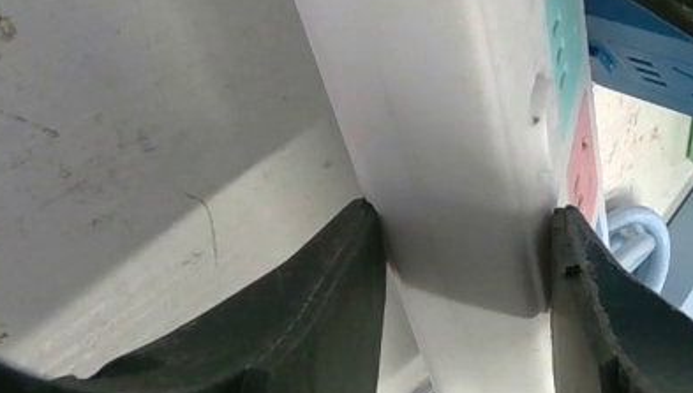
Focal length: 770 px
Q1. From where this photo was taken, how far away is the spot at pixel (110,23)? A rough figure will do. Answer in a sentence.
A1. The spot at pixel (110,23) sits 14 centimetres from the camera.

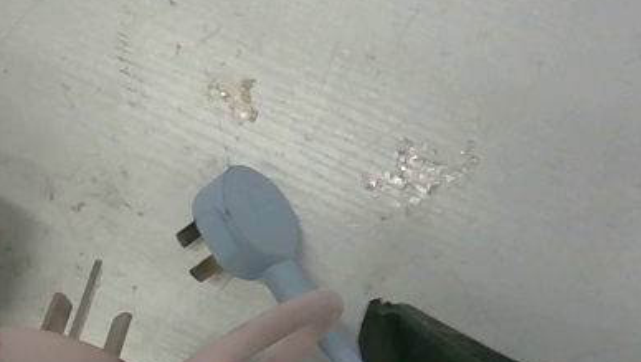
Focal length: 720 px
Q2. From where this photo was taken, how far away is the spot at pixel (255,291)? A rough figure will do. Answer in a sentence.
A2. The spot at pixel (255,291) sits 26 centimetres from the camera.

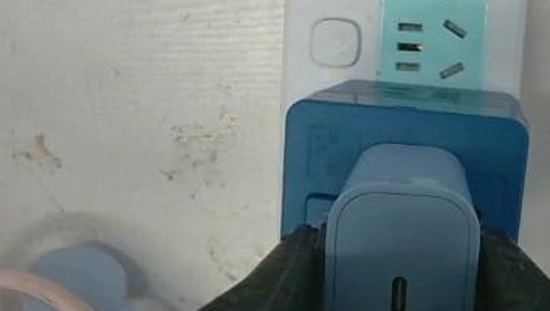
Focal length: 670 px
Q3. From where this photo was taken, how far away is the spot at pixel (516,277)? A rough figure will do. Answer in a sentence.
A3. The spot at pixel (516,277) sits 10 centimetres from the camera.

